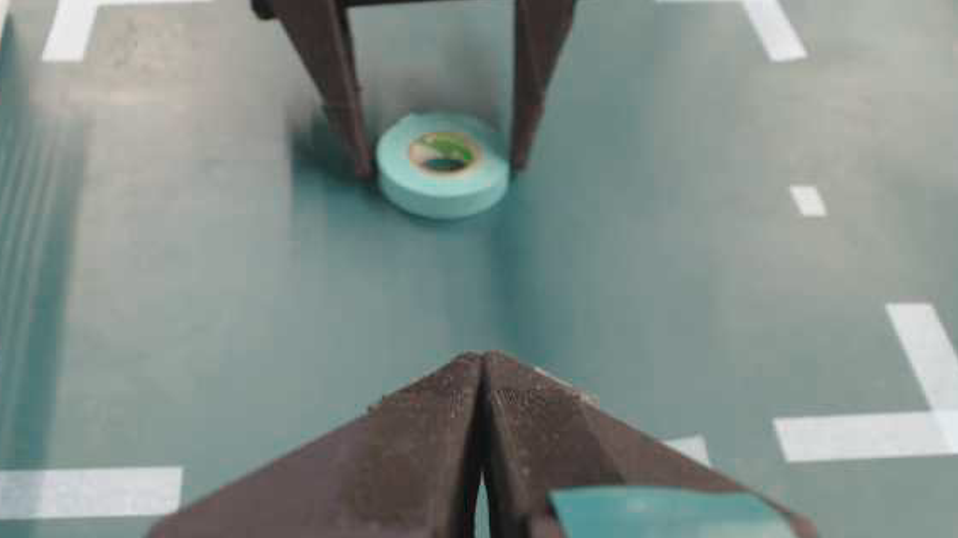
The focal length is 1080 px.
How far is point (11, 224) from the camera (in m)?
0.401
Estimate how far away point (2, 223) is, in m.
0.401
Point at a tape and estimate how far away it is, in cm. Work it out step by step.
Pixel: (442, 163)
Opposite edges: (379, 166), (508, 166)
Size in pixels = 508 - 379 = 129 px
Actual size: about 5.0 cm
Distance from the camera = focal length * actual size / size in pixels = 1080 * 5.0 / 129 = 41.9 cm
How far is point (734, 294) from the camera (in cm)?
39.5
